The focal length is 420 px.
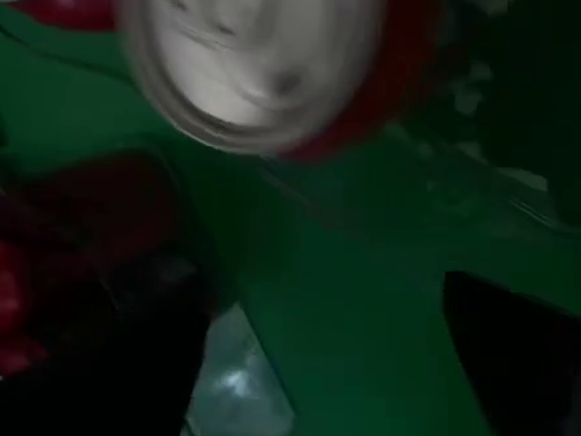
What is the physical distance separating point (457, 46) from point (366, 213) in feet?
0.282

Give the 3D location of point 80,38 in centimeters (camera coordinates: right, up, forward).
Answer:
(-13.3, 11.3, 26.2)

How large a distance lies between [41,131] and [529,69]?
1.034 ft

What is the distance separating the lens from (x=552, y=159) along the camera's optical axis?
172 millimetres

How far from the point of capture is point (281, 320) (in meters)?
0.268

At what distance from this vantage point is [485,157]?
183mm

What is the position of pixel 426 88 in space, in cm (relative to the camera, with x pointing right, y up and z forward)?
(5.9, 5.6, 18.3)

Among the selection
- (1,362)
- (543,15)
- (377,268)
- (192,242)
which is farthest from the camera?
(192,242)

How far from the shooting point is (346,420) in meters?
0.273

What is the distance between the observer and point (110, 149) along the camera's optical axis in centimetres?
28.4

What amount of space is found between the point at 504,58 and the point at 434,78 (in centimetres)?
2.7

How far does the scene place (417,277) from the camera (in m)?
0.217

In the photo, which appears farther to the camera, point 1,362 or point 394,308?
point 394,308

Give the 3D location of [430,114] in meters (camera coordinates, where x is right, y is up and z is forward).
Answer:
(0.061, 0.046, 0.187)

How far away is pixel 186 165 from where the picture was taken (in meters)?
0.259

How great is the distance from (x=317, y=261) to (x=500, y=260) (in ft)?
0.305

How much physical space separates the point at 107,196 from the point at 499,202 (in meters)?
0.188

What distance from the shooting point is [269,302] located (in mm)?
267

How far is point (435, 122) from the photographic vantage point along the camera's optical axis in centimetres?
18.7

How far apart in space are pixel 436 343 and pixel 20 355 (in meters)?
0.199

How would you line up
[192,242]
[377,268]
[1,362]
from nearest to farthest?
[1,362]
[377,268]
[192,242]

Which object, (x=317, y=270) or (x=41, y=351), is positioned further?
(x=317, y=270)

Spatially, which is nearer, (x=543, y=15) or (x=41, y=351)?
(x=543, y=15)
